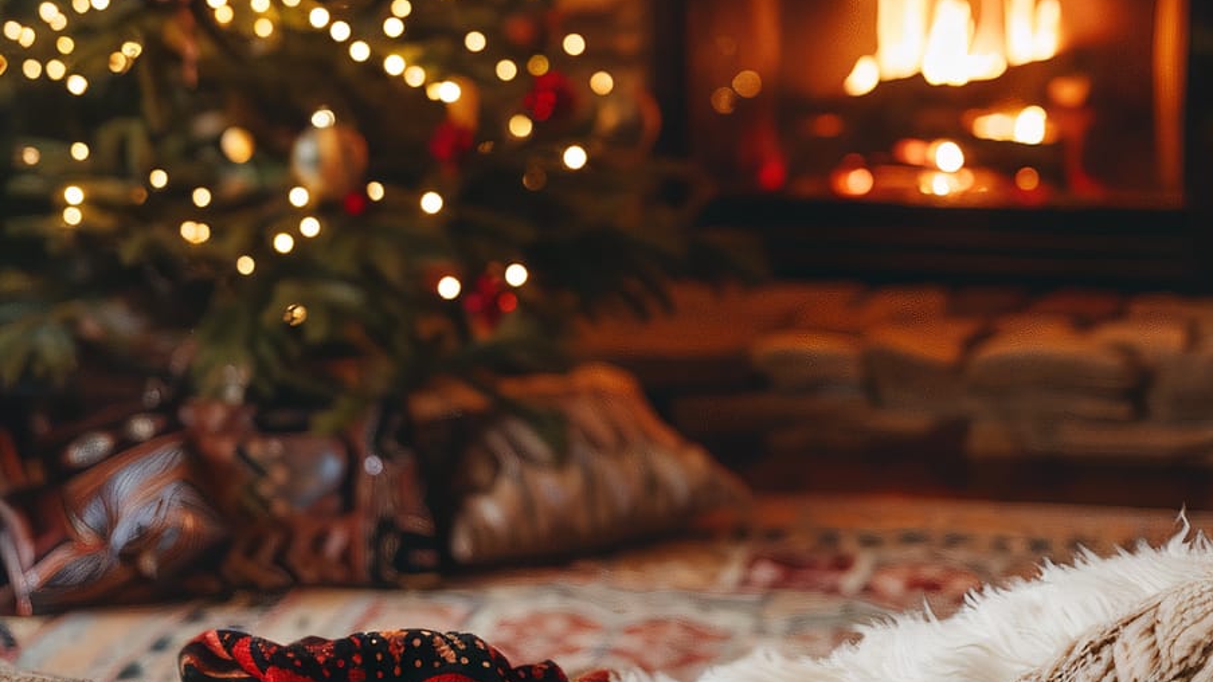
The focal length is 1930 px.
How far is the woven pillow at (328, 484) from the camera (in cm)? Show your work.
Edge pixels: (188, 407), (438, 571)
Actual size ≈ 44.5 cm
Size in the image = √((438 − 188)² + (571 − 407)²) = 299 px
Distance from the camera = focal length × actual size / size in the image = 1930 × 44.5 / 299 = 287.2 cm
